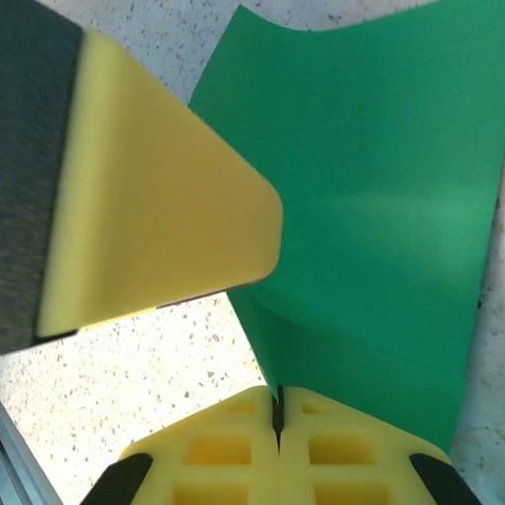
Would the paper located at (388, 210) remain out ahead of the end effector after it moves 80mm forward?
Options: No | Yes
No

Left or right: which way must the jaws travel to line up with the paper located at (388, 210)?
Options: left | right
right

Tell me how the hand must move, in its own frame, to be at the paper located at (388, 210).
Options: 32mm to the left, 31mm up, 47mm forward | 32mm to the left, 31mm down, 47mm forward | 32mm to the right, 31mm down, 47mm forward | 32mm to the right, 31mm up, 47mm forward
32mm to the right, 31mm up, 47mm forward

